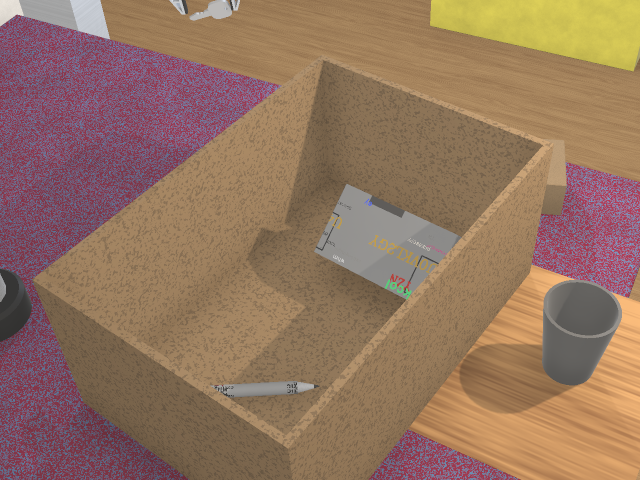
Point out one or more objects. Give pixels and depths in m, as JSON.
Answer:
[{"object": "box", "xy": [383, 242], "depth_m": 0.824}, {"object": "key", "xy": [214, 10], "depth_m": 0.945}]

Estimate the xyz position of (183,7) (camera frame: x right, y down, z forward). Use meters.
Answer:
(-0.149, -0.253, 0.937)

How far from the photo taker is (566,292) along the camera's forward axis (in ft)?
2.541

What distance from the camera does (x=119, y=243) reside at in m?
0.737

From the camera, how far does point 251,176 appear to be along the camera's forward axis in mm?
860

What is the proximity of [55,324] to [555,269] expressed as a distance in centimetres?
49.7

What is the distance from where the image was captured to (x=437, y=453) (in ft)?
2.447

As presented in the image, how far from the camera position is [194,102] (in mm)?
1126

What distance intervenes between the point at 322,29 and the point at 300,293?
6.964 ft

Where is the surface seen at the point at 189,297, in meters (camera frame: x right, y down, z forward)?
(-0.130, 0.057, 0.859)

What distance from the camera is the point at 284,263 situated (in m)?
0.909

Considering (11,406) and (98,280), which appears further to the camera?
(11,406)

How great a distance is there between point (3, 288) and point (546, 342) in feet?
1.714

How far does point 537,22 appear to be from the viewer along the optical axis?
2.650 m

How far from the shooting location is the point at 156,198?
753 millimetres

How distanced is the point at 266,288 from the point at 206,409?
0.284m

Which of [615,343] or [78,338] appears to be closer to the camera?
[78,338]

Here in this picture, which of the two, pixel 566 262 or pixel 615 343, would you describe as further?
pixel 566 262
